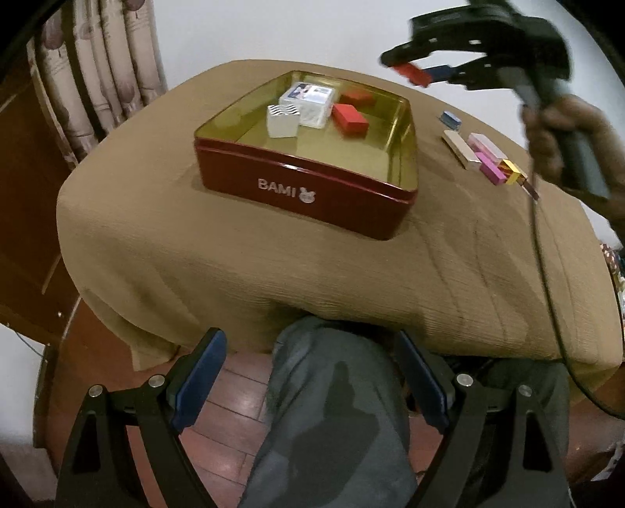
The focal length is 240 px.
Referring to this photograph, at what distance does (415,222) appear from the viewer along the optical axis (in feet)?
0.674

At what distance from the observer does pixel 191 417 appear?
67 mm

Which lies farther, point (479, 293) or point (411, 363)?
point (479, 293)

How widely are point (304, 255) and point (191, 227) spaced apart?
3.70 inches

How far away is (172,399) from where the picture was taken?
62 millimetres

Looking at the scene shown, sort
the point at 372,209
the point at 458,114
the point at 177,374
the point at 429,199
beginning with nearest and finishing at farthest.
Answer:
the point at 177,374
the point at 372,209
the point at 429,199
the point at 458,114

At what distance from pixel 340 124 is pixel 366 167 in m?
0.085

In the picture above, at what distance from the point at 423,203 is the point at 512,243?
130mm

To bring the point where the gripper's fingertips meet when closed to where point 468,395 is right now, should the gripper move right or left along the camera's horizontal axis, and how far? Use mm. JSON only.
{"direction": "right", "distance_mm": 52}

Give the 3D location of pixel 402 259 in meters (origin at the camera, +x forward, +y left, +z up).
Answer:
(0.184, -0.071, 0.005)

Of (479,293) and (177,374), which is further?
(479,293)

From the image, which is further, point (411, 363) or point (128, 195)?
point (128, 195)

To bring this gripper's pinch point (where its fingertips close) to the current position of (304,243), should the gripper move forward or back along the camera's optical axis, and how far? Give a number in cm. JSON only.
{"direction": "forward", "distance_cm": 5.0}

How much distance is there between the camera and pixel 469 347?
0.171 meters

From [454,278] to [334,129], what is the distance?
0.224 meters

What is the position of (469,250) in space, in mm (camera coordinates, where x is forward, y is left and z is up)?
(198, -151, 15)

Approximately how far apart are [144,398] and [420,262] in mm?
197

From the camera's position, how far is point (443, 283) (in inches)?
6.98

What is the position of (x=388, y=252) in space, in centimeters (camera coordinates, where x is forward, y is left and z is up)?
(18.5, -6.0, 1.1)

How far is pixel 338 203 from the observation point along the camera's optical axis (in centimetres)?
16.9

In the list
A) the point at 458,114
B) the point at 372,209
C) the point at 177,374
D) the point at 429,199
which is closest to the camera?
the point at 177,374

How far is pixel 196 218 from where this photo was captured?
18.1 centimetres

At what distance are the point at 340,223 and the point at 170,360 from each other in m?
0.718

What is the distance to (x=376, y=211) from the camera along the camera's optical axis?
6.43 inches

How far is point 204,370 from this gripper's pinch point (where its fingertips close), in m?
0.064

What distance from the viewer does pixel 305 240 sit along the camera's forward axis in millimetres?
181

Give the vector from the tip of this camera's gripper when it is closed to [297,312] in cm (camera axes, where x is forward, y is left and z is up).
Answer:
(6.3, 1.1, -0.3)
